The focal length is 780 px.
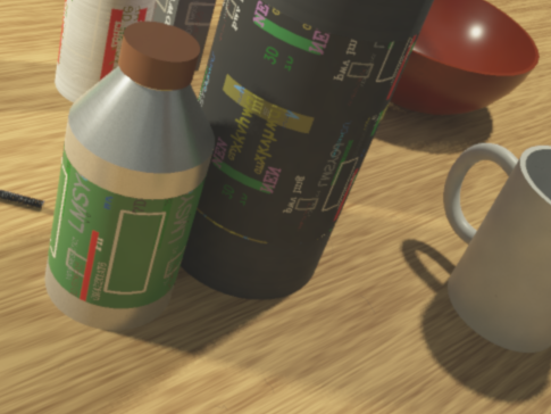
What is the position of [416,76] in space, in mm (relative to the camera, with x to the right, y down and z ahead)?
(100, -92, 555)

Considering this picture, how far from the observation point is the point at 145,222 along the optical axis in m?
0.327

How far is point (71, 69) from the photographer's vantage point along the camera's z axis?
485 mm

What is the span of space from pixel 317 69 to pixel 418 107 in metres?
0.282

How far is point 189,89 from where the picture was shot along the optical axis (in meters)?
0.319

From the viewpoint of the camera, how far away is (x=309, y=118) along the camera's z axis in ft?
1.109

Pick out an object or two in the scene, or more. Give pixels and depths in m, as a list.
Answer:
- bolt (14, 197): 0.410 m
- bottle (130, 183): 0.313 m
- mug (536, 242): 0.396 m

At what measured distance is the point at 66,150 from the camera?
1.070ft

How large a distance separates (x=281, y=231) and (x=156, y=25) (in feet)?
0.384

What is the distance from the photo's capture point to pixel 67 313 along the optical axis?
36.6 cm

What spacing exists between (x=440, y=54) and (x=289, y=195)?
365 millimetres

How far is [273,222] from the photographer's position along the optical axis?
375 millimetres

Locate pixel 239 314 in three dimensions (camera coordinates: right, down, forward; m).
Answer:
(-0.018, 0.054, 0.398)

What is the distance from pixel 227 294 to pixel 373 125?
117 mm

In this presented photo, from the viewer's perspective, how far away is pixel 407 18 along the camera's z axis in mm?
319
